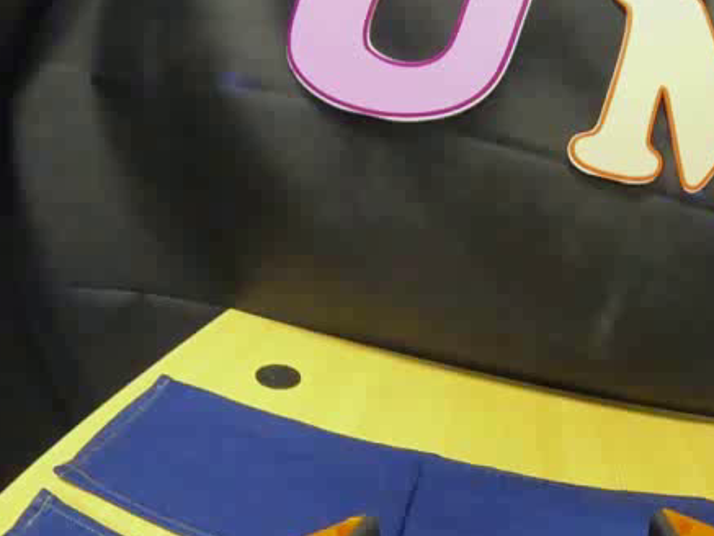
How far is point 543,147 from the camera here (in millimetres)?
559

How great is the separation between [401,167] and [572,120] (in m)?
0.211

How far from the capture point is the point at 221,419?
0.463 meters

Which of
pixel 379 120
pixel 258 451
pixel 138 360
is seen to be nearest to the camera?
pixel 258 451

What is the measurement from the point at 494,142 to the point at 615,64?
7.10 inches

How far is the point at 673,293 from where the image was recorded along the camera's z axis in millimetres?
564

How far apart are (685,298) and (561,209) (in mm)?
211

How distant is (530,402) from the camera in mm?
563

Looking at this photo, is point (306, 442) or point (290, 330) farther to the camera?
point (290, 330)

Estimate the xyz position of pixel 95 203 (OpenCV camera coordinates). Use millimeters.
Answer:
(-415, -116, 738)

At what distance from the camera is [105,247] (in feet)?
2.484

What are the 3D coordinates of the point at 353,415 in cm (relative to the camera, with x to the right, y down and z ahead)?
(-0.9, 16.5, 50.6)

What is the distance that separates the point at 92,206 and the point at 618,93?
2.463 ft

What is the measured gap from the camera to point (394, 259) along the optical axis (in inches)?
25.84

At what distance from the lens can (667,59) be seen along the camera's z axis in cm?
49.2

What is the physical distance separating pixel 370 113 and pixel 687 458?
595mm

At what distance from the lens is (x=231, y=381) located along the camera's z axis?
1.754ft

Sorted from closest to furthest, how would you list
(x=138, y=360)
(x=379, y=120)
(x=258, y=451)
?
(x=258, y=451), (x=379, y=120), (x=138, y=360)

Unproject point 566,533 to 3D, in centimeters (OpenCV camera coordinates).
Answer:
(15.8, 25.1, 35.4)

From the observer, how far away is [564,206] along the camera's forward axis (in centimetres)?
57.3

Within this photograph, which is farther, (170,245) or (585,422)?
(170,245)

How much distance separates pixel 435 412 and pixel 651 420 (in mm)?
283

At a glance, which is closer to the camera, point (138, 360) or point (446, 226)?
point (446, 226)
